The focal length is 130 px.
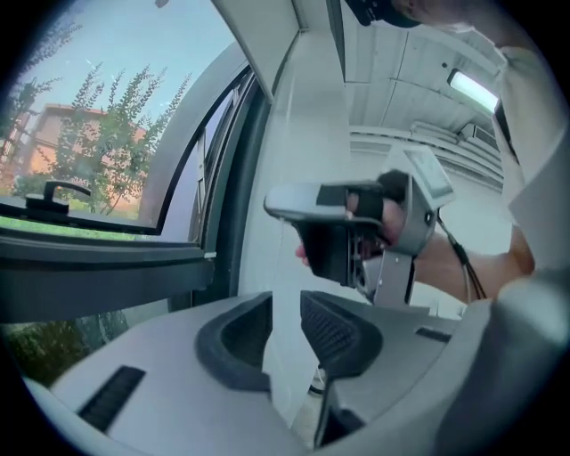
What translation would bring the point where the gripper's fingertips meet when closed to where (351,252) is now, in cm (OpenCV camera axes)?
(6.3, -2.6, 2.6)

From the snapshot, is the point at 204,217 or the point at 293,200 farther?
the point at 204,217

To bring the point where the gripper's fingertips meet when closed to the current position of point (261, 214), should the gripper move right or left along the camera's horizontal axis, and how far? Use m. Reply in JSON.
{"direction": "left", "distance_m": 0.065}

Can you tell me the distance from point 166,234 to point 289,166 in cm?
42.3

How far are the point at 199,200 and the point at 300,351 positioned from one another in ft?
1.437

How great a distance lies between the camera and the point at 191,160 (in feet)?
1.113

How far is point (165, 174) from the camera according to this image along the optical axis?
0.984 ft

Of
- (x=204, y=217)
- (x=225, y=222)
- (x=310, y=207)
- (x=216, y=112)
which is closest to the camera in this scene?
(x=310, y=207)

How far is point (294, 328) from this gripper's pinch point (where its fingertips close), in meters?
0.231

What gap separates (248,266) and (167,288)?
174 mm

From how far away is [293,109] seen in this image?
0.318 metres

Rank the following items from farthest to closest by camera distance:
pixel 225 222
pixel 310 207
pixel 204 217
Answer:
pixel 225 222
pixel 204 217
pixel 310 207

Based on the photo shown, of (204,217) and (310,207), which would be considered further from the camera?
(204,217)

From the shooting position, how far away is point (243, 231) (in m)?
0.311

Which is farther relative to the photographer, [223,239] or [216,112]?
[216,112]

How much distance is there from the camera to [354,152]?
1.741 m

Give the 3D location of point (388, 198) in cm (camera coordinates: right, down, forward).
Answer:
(8.3, -2.3, 9.1)

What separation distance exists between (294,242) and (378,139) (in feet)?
6.789

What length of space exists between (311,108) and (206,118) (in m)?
0.322

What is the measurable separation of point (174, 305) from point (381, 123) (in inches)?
103.74

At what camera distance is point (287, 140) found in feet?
1.027

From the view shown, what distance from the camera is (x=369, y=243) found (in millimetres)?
118

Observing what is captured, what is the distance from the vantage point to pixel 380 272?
0.293 feet

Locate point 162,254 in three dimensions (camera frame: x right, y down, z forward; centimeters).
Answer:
(-19.2, 4.3, 16.3)

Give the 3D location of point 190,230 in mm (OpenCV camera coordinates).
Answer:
(-264, 9, 325)

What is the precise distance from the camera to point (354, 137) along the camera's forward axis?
1485 millimetres

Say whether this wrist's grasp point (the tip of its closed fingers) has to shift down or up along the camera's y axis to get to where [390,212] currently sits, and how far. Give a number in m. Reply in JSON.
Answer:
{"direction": "up", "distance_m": 0.064}
